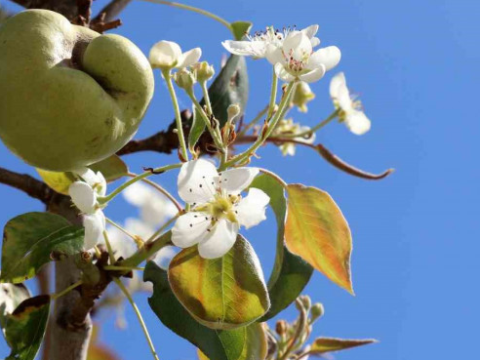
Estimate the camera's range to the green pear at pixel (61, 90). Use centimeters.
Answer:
approximately 45.5 cm
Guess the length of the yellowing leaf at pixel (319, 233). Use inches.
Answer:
approximately 1.7 in
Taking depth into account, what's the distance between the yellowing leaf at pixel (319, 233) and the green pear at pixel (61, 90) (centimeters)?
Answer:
approximately 10.2 cm
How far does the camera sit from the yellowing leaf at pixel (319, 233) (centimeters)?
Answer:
approximately 47.9 cm
